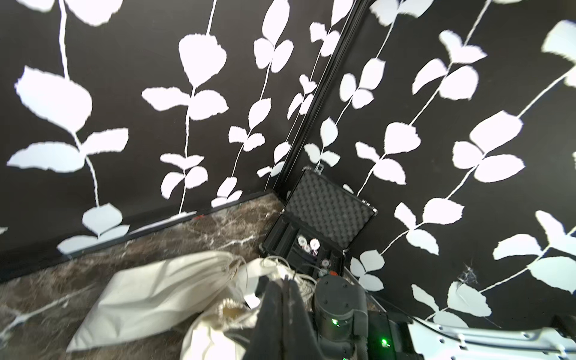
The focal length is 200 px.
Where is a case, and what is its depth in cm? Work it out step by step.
Location: (325, 214)
Edge pixels: (283, 208), (349, 245)
Apparent size = √((349 - 283)² + (245 - 208)²) = 76 px
Physical size ≈ 29.7 cm
Depth = focal length · physical size / apparent size = 200 · 29.7 / 76 = 78.2 cm
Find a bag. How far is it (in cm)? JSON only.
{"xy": [151, 296], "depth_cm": 41.7}
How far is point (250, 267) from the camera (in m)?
0.518
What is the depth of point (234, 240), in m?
0.689
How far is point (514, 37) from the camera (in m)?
0.462
